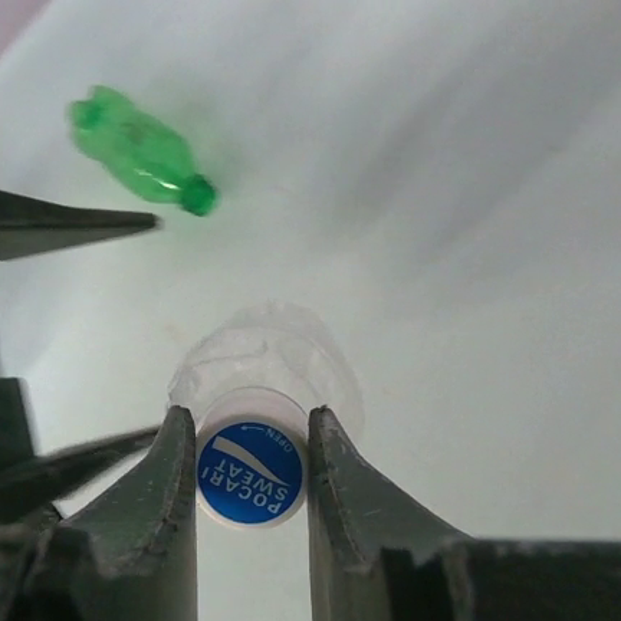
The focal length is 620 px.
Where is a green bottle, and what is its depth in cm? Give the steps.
Position in the image: (122, 137)
Edge pixels: (122, 181), (166, 126)
Apparent size = √((166 - 122)² + (181 - 126)²) = 70 px
True size ≈ 5.6 cm
Distance from the camera = focal length · true size / apparent size = 620 · 5.6 / 70 = 49.6 cm
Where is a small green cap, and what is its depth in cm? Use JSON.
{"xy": [199, 194], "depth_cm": 48.3}
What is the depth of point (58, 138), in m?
0.60
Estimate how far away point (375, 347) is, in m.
0.45
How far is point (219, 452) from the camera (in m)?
0.13
